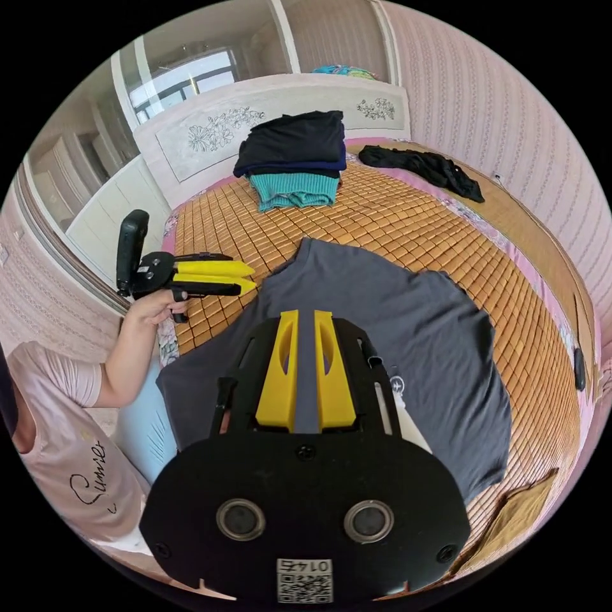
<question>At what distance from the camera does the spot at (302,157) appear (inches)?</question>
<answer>13.2</answer>
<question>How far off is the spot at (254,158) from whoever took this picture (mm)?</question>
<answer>346</answer>
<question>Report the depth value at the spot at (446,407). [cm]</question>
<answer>18.5</answer>
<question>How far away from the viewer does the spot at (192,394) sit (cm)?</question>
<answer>23.9</answer>
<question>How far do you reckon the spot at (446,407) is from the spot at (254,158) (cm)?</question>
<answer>64.4</answer>
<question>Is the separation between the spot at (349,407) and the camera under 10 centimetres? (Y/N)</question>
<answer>Y</answer>
